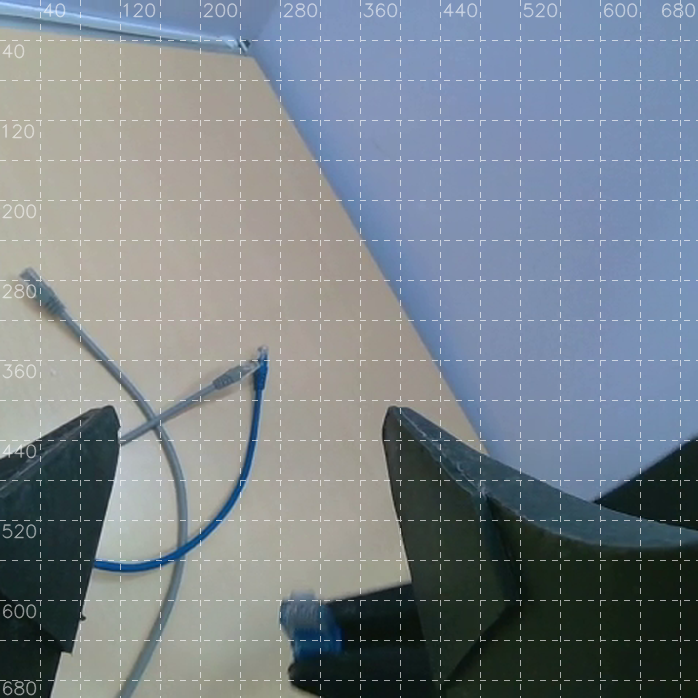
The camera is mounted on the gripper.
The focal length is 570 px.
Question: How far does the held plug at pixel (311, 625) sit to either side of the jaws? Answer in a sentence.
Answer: The lateral move that lines the hand up with the held plug at pixel (311, 625) is 1.6 centimetres right.

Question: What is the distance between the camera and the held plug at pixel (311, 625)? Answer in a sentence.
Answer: From where the picture was taken, the held plug at pixel (311, 625) is about 15.2 centimetres away.

